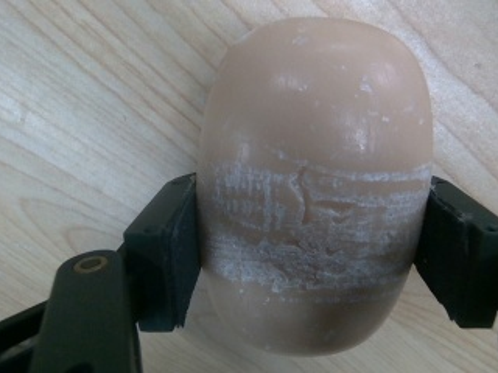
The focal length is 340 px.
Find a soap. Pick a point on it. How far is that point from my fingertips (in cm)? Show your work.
Where the fingertips would meet: at (312, 205), depth ≈ 11.2 cm
Soap: at (316, 135), depth ≈ 6.5 cm
Ahead = object depth − fingertip depth = 6.5 − 11.2 = -4.7 cm
Right of the fingertips ≈ -0.3 cm
Down from the fingertips ≈ -1.6 cm
Straight-line distance = √(ahead² + right² + down²) = √((-4.7)² + (-0.3)² + (-1.6)²) = 5.0 cm
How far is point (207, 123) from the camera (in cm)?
7.3
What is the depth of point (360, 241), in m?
0.07
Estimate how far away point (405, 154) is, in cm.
7.1
